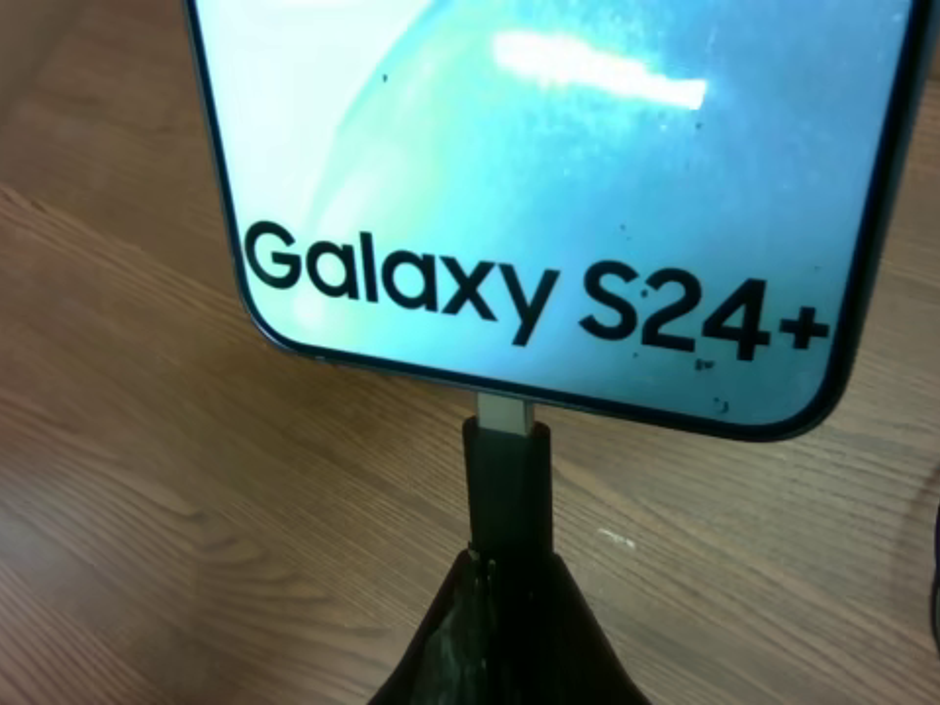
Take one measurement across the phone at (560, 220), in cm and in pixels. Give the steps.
Real size ≈ 7.2 cm
Opposite edges: (228, 220), (888, 220)
Size in pixels = 888 - 228 = 660 px
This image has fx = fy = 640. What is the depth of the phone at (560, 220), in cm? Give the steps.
Distance = focal length · real size / size in pixels = 640 · 7.2 / 660 = 7.0 cm
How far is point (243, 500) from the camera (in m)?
0.496
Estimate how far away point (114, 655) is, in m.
0.485
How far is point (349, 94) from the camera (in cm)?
6.7
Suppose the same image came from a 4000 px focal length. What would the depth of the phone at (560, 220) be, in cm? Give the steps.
Distance = focal length · real size / size in pixels = 4000 · 7.2 / 660 = 43.6 cm
